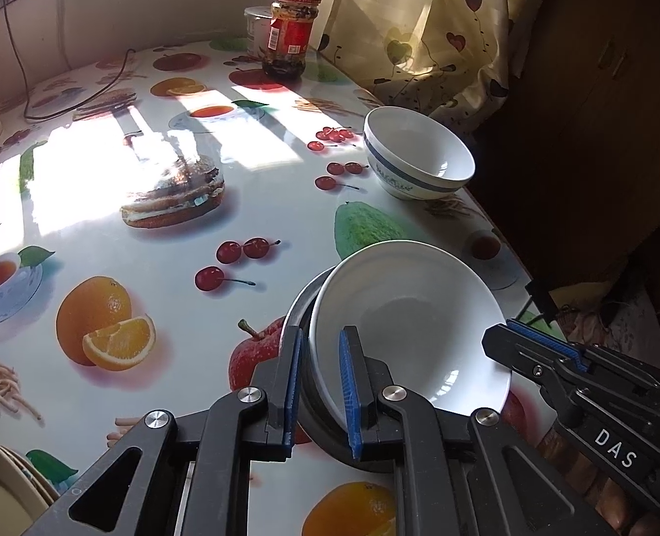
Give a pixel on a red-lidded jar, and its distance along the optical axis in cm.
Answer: [290, 31], 31.6 centimetres
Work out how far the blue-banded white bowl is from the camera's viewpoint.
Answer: 29.2 centimetres
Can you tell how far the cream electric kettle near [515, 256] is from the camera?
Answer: I can't tell, because I don't see any cream electric kettle.
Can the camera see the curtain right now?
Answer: yes
